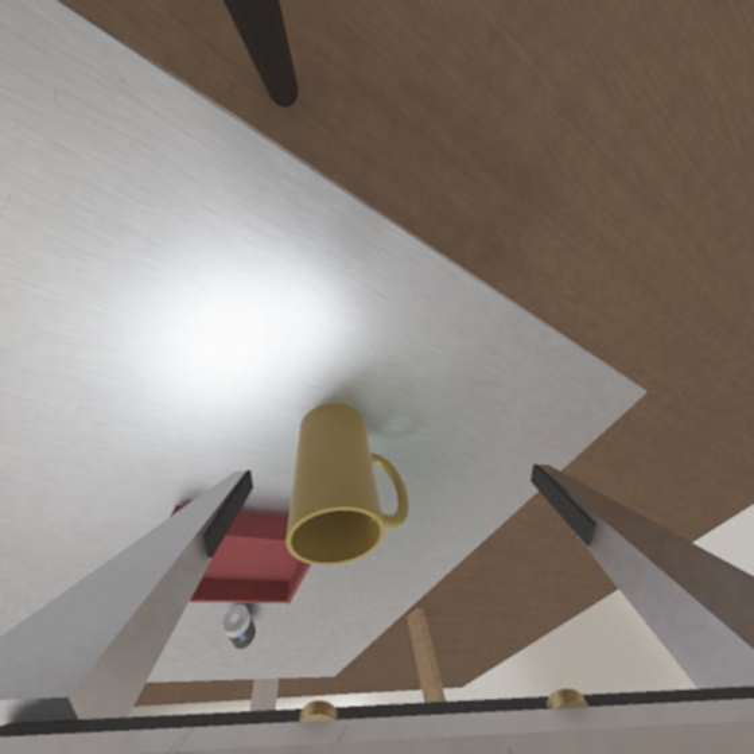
left or right of the gripper, the mug at (338,486)?
Answer: left
How close are the fingertips to the tray at (252,563), distance-wise in cm?
Answer: 37.0 cm
how much do we shift the wrist sideways to center the fingers on the surface at (457,399)
[cm]
Answer: 8.1 cm right
